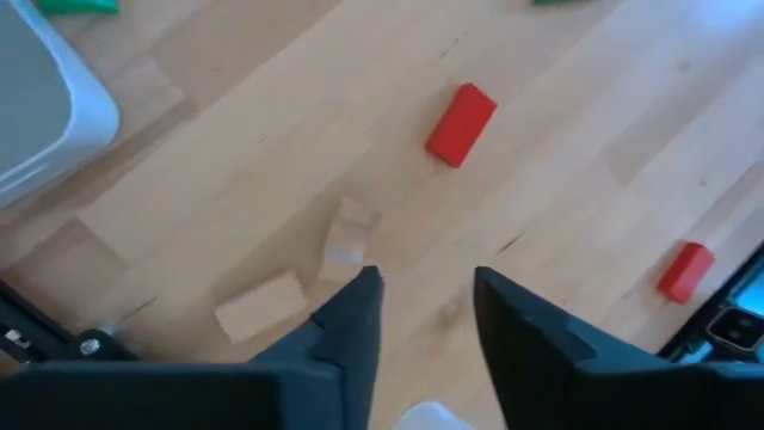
**In a horizontally flipped copy of this photo, is the red block at pixel <466, 118> to the right or left of the wood block at pixel <271, 302>?**
left

**If this shot were displayed unmirrored, unlike a selfie preview, is the wood block at pixel <271, 302> on the right or left of the red block at pixel <466, 118>?**
left

